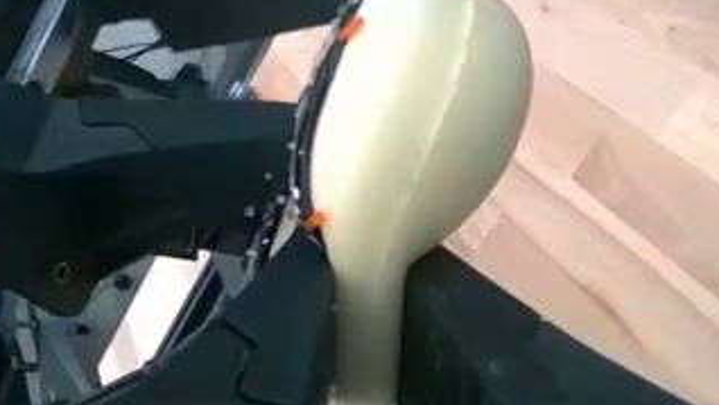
distance point (358, 21) to point (482, 66) (centimetres) ... 1.8
estimated depth of point (315, 236) (centimetres) ... 9.5
more distant: point (527, 250) or point (482, 66) ... point (527, 250)
